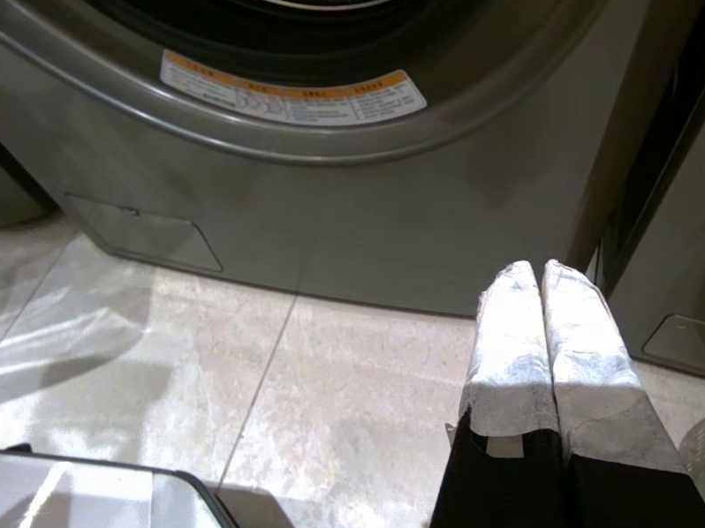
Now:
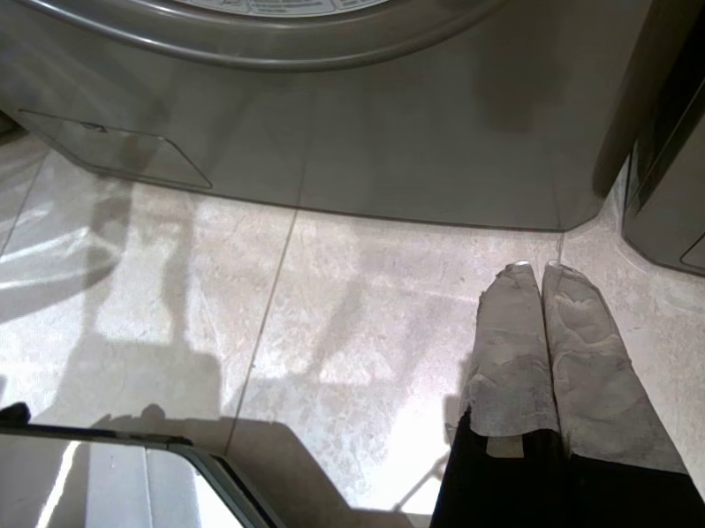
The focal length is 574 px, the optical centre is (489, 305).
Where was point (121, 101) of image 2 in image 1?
[161, 187]
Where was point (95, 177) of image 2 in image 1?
[114, 259]
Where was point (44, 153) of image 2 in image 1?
[71, 236]
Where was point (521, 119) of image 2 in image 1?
[504, 215]
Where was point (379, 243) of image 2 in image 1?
[370, 328]
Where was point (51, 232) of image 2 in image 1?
[64, 306]
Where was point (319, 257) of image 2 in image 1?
[313, 338]
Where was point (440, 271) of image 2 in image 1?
[424, 355]
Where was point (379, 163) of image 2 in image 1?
[378, 252]
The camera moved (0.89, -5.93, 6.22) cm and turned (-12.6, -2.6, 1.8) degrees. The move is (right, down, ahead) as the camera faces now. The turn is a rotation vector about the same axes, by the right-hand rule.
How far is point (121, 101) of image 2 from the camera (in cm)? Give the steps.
Match in image 1: (161, 187)
Lens distortion: small
With the camera's turn undone = (161, 187) rotated by (12.6, 2.6, -1.8) degrees = (168, 63)
Disparity in x = 168 - 121 = 47 px
Pixels from centre = 168 - 489 = -321 px
Depth = (focal length * move right - pixels from centre * move ahead) / disparity = (574 * 0.89 - (-321) * 6.22) / 47 = (510.86 - (-1996.62)) / 47 = 2507.48 / 47 = 53.4 cm
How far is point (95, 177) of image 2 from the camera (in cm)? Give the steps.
Match in image 1: (114, 259)
Lens distortion: small
With the camera's turn undone = (114, 259) rotated by (12.6, 2.6, -1.8) degrees = (133, 143)
Disparity in x = 133 - 95 = 38 px
Pixels from centre = 133 - 489 = -356 px
Depth = (focal length * move right - pixels from centre * move ahead) / disparity = (574 * 0.89 - (-356) * 6.22) / 38 = (510.86 - (-2214.32)) / 38 = 2725.18 / 38 = 71.7 cm
